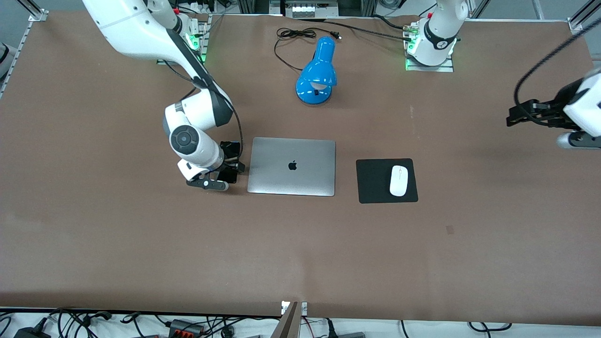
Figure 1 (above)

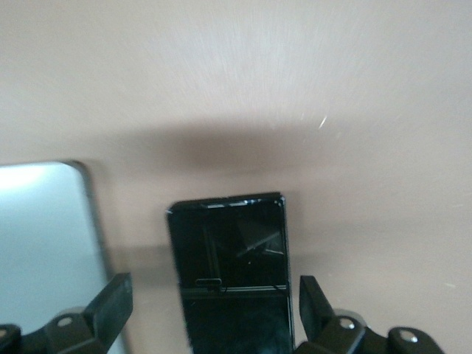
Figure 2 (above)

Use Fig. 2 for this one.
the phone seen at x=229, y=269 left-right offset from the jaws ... 0.6 cm to the right
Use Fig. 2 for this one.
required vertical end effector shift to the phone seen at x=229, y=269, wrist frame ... 0.4 cm up
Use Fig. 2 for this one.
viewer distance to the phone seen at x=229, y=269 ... 17.2 cm
